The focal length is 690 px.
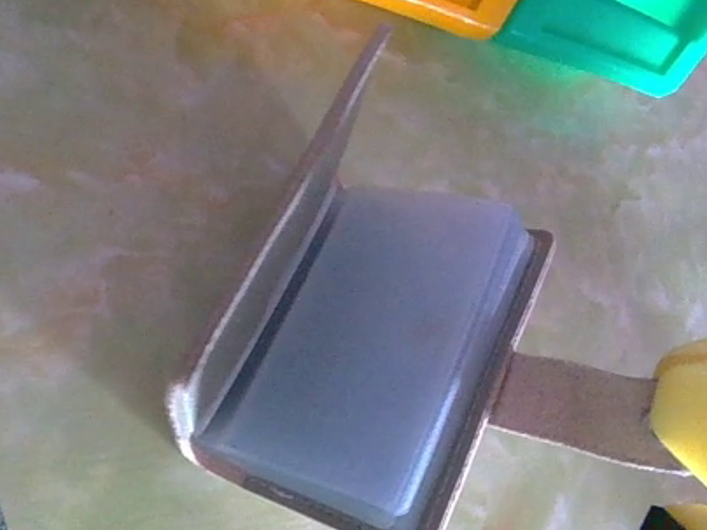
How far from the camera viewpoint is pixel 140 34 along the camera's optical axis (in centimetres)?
20.7

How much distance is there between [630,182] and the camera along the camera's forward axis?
0.354 m

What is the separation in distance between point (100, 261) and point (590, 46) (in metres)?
0.213

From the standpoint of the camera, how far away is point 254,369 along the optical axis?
193 mm

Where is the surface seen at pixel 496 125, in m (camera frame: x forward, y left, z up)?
(0.299, -0.060, 0.060)

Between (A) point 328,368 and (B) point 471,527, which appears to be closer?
(A) point 328,368

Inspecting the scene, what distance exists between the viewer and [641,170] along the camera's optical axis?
1.186 ft

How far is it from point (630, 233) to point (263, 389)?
23.2cm

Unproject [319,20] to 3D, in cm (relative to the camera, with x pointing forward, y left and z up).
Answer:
(25.0, 1.3, 8.9)

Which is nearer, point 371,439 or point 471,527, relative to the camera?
point 371,439

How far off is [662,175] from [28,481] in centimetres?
33.6

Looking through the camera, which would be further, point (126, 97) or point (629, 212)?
point (629, 212)

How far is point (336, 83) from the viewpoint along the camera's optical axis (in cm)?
25.0

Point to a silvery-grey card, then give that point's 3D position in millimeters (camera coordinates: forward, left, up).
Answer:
(368, 334), at (187, -4, -19)

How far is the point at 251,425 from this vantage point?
18.2 cm

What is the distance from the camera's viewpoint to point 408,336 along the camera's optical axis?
18.2 cm

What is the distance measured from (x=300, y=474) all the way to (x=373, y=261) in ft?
0.214

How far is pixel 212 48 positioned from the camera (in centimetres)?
22.2
